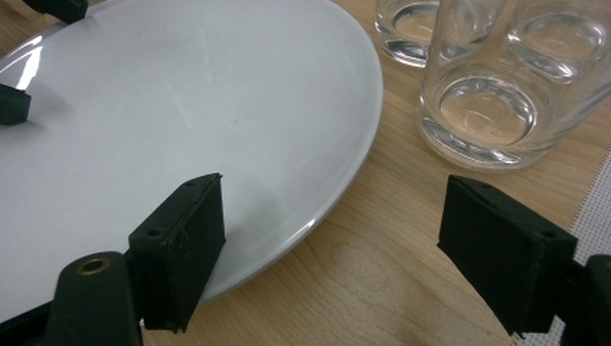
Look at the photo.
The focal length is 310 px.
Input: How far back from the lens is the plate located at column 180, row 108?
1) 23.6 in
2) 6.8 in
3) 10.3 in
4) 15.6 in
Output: 2) 6.8 in
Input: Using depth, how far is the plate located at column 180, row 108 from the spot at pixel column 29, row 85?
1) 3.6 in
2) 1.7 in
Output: 1) 3.6 in
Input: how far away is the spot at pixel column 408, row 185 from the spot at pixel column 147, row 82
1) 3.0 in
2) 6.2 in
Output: 2) 6.2 in
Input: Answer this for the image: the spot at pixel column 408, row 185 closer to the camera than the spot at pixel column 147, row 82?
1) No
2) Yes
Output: 2) Yes
